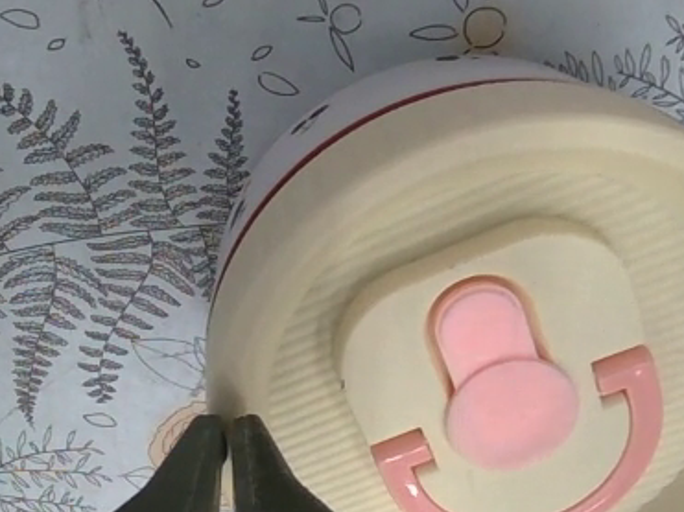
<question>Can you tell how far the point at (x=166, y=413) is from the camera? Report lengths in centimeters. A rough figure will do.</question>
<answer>22 centimeters</answer>
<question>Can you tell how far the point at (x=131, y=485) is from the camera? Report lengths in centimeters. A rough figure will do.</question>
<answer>23 centimeters</answer>
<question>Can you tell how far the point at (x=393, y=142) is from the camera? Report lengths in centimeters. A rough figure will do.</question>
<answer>13 centimeters</answer>
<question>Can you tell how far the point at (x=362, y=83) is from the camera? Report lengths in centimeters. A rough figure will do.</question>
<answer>18 centimeters</answer>
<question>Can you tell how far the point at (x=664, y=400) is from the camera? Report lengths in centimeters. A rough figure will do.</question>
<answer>16 centimeters</answer>
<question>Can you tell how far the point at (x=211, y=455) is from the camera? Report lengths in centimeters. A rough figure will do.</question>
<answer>11 centimeters</answer>
